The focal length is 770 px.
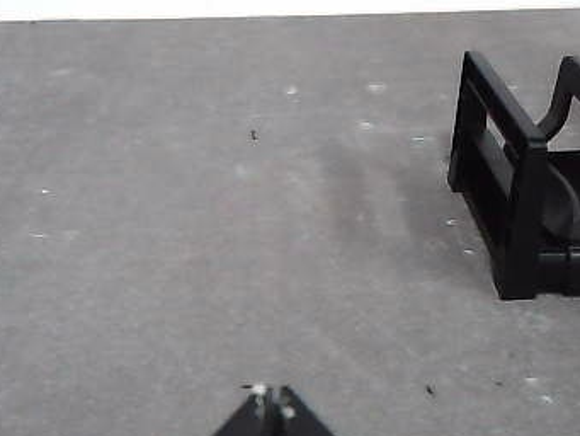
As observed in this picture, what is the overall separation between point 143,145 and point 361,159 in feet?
0.463

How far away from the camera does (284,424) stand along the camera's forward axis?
0.112 metres

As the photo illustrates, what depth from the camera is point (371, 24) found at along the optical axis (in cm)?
73.3

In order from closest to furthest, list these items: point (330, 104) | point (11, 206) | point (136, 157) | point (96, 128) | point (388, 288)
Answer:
point (388, 288) → point (11, 206) → point (136, 157) → point (96, 128) → point (330, 104)

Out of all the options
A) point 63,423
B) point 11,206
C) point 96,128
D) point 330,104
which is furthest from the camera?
point 330,104

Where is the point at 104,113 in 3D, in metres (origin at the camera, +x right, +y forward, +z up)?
(-0.131, 0.549, 0.074)

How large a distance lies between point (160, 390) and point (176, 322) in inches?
1.72

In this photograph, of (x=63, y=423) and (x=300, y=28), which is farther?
(x=300, y=28)

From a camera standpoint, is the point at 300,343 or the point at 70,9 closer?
the point at 300,343

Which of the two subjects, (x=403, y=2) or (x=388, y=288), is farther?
(x=403, y=2)

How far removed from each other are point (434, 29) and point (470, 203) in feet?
1.084

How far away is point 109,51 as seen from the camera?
66.8 cm

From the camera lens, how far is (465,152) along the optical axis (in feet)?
1.431

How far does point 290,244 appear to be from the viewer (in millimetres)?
397

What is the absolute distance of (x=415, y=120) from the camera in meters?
0.539

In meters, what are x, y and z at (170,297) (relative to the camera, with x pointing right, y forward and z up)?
(-0.055, 0.356, -0.037)

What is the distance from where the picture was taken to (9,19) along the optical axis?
0.752m

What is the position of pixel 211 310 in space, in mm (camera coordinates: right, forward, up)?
(-35, 347, -42)

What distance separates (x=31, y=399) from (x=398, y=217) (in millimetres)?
214

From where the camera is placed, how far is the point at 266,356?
320 mm

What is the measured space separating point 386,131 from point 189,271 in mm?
203

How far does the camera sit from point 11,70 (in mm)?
627

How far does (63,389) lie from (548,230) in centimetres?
22.8
